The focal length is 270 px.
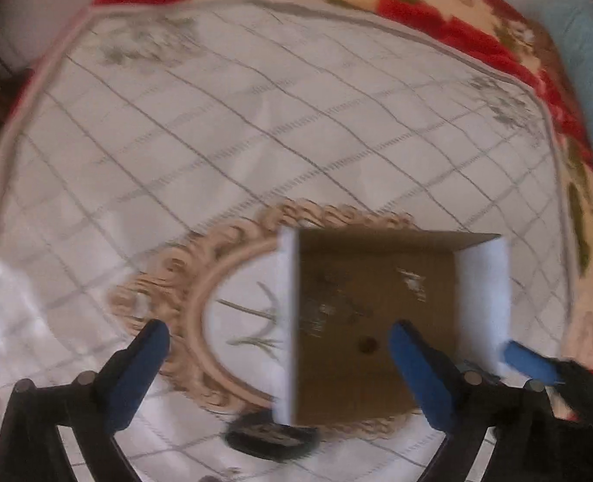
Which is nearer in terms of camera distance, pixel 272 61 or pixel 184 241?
pixel 184 241

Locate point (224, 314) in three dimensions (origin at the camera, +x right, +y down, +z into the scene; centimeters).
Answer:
(-5.7, 5.9, 20.2)

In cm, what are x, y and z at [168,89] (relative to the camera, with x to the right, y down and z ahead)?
(-13.5, -16.6, 22.9)

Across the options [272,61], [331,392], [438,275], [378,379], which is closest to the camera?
[331,392]

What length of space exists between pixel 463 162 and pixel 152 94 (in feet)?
1.170

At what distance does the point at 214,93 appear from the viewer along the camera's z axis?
236 mm

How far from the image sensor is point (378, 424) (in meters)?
0.192

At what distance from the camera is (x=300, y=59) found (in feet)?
0.847

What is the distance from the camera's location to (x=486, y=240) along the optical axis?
18.1 centimetres

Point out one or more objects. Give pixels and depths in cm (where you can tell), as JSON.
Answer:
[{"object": "box", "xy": [482, 296], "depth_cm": 19.1}, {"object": "red floral blanket", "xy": [420, 9]}, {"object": "grey grid", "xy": [234, 144], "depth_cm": 23.0}]

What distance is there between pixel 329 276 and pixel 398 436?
17.5 cm

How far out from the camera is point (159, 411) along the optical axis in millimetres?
175

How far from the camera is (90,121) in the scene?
0.674ft

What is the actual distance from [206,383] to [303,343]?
0.088 metres

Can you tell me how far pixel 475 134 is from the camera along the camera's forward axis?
0.872 feet

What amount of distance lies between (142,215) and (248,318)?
0.129m

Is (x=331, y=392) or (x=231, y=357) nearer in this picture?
(x=331, y=392)

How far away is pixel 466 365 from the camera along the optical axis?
19.9 cm
